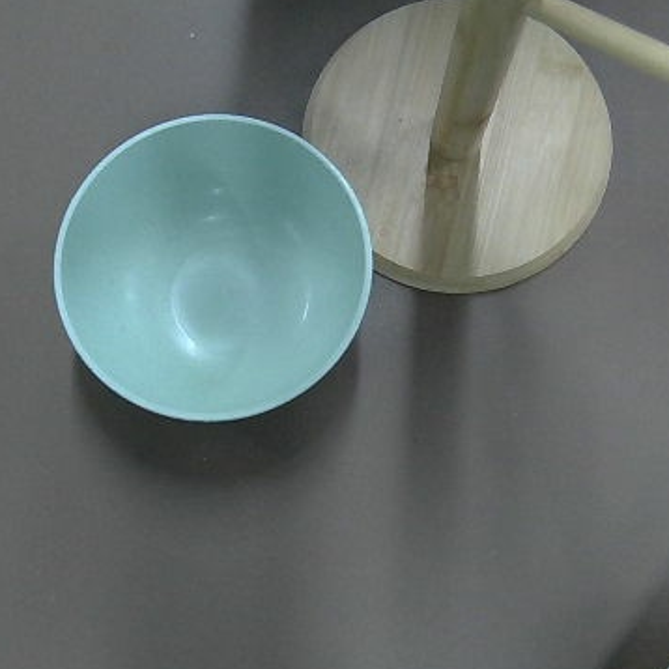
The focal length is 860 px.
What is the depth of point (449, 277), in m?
0.411
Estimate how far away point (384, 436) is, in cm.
40.7
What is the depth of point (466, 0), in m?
0.302
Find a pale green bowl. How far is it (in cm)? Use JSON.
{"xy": [215, 245], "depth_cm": 41.5}
